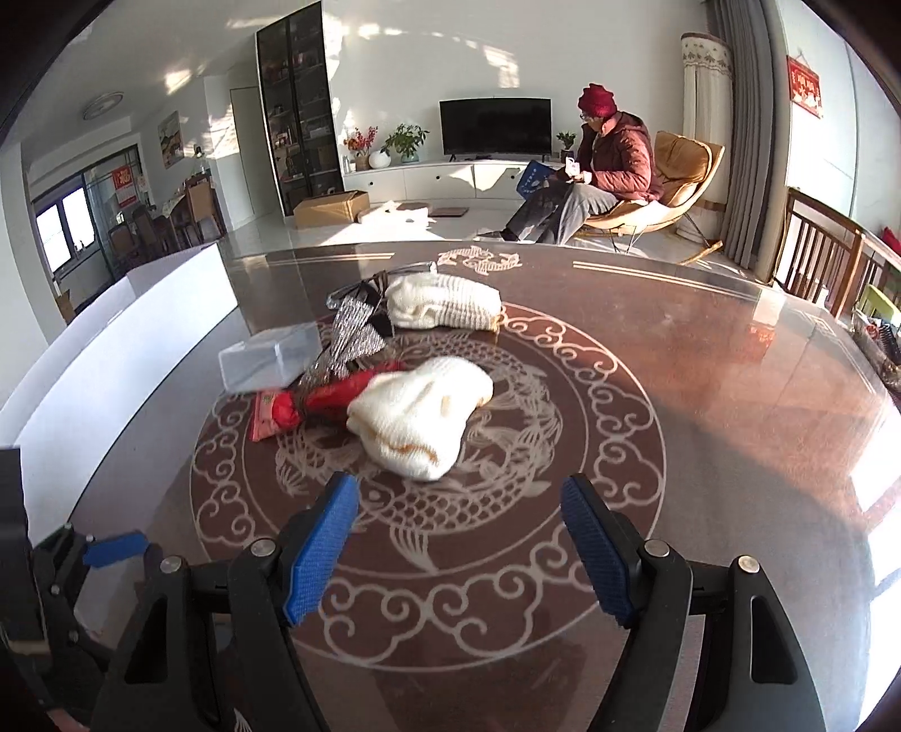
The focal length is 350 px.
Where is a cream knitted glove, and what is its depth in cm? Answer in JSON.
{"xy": [408, 418], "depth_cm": 18.1}
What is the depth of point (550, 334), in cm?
32.3
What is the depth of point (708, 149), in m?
1.084
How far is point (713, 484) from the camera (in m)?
0.186
